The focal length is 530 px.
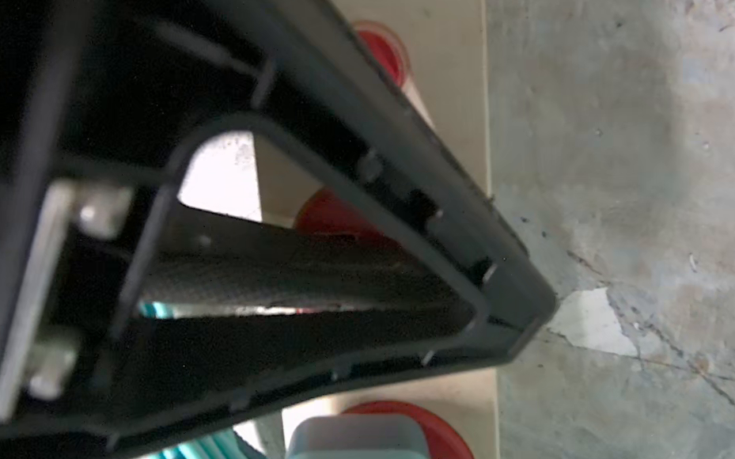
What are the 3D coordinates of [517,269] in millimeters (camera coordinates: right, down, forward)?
(22, 5, 79)

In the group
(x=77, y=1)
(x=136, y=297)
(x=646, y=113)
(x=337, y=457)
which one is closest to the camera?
(x=77, y=1)

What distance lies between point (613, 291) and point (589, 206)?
0.069ft

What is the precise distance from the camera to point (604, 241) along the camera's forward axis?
134mm

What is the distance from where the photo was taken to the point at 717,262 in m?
0.13

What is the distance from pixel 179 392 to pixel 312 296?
21 mm

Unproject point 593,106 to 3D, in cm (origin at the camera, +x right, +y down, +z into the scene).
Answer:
(5.3, -2.7, 12.7)

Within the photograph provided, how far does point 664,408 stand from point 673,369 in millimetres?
10

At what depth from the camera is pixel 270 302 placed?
75 millimetres

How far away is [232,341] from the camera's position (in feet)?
0.23

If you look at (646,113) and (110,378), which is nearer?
(110,378)

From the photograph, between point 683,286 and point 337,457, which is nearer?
point 337,457

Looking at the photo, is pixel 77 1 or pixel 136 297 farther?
pixel 136 297

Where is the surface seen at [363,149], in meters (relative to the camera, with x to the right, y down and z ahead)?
(-0.001, -0.008, 0.059)

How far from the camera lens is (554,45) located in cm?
12.5

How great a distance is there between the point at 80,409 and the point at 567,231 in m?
0.11

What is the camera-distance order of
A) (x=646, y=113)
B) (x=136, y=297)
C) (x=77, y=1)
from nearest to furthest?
1. (x=77, y=1)
2. (x=136, y=297)
3. (x=646, y=113)

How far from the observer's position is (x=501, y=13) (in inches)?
4.89

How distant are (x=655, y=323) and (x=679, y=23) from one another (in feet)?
0.22

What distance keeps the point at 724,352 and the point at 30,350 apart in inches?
5.81

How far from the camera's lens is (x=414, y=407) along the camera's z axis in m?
0.11

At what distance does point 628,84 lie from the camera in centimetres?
12.5

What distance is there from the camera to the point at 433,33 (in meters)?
0.10
